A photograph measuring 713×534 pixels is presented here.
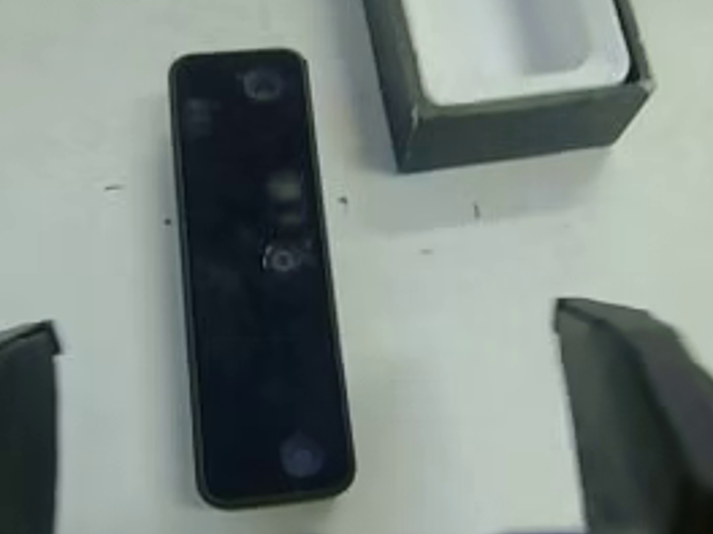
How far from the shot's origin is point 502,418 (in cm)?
15.8

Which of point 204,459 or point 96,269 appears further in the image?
point 96,269

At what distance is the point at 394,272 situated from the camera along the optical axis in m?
0.168

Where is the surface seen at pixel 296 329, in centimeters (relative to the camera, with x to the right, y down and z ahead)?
(-1.1, 1.1, 14.6)

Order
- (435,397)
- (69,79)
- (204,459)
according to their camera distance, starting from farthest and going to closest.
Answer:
(69,79)
(435,397)
(204,459)

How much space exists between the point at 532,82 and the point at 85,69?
0.096 metres

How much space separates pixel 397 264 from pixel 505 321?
25 mm

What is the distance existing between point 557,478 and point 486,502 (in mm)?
15

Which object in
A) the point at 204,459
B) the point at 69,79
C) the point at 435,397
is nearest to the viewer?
the point at 204,459

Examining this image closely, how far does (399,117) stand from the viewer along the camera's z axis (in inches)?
6.65

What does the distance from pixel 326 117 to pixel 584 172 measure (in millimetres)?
58

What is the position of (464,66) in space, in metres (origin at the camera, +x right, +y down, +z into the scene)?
(0.024, -0.044, 0.186)

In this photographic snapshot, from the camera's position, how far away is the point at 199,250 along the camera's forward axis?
150 millimetres

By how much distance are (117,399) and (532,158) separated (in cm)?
10.2

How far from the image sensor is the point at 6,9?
7.28 inches

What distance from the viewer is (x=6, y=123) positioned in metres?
0.174

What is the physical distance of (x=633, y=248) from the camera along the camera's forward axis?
0.575ft

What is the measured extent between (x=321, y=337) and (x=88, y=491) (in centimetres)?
5.3

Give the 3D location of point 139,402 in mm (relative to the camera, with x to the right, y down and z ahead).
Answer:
(-42, 26, 154)

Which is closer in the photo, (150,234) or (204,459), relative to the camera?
(204,459)

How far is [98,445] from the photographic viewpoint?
0.150 metres

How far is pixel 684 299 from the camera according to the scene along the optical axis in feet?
0.562
